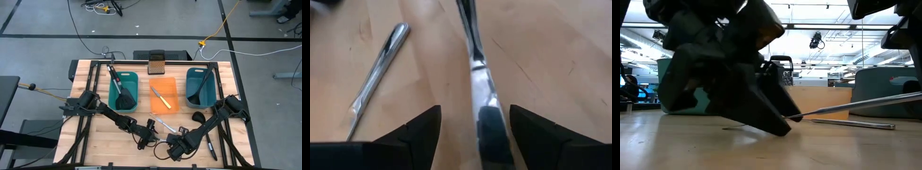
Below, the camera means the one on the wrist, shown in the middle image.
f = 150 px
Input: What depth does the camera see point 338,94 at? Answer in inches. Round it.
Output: 6
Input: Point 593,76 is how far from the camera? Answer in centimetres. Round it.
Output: 12
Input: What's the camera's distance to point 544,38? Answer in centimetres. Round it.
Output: 14
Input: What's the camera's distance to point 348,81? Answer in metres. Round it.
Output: 0.16
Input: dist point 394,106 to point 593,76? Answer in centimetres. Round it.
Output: 16
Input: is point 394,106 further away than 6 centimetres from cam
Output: yes
